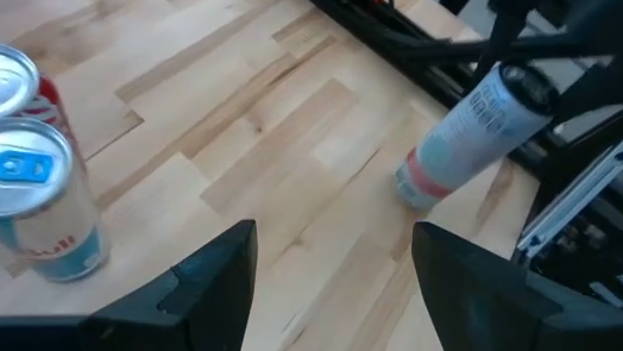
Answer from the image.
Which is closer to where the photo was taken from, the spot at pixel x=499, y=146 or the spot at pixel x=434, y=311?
spot at pixel x=434, y=311
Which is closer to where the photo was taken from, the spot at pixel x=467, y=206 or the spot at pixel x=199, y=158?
spot at pixel x=199, y=158
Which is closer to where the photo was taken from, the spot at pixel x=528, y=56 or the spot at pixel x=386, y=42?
spot at pixel x=528, y=56
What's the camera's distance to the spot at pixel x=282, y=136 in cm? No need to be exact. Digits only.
39
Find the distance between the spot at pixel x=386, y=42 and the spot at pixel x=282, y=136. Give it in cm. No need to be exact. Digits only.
20
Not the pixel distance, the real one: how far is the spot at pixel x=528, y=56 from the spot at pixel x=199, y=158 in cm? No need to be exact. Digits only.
34
